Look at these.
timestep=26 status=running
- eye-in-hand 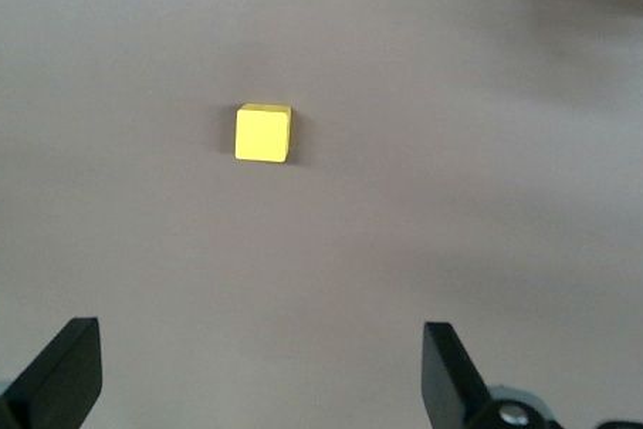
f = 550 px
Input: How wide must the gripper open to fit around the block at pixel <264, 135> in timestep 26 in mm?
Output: 56 mm
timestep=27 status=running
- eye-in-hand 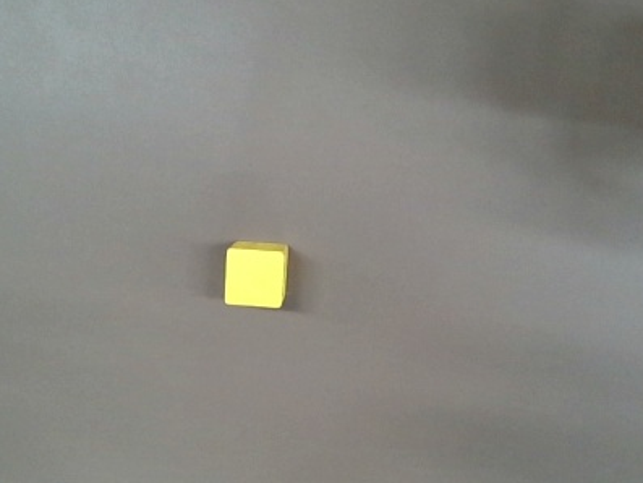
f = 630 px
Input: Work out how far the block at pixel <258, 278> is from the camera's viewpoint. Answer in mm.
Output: 537 mm
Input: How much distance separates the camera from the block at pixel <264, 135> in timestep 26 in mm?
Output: 537 mm
